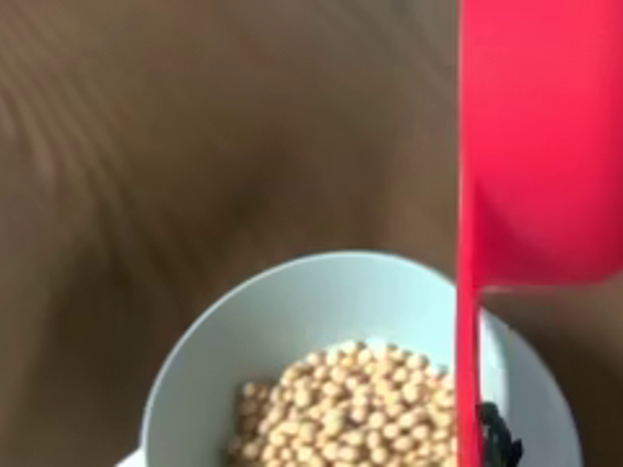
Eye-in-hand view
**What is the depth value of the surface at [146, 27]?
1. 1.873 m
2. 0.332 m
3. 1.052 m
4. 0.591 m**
4.

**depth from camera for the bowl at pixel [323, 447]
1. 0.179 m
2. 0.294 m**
2.

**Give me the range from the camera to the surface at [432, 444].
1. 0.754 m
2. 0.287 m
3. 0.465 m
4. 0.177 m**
2.

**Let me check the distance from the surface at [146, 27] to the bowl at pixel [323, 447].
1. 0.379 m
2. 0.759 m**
1.

